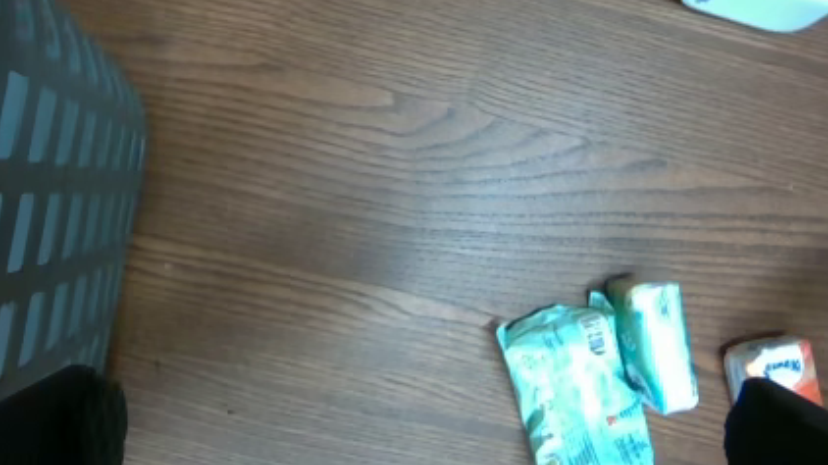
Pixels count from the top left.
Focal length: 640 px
Query: How far do the arm's fingertips sit from the grey slatted basket at (20,185)?
Result: 0.169 metres.
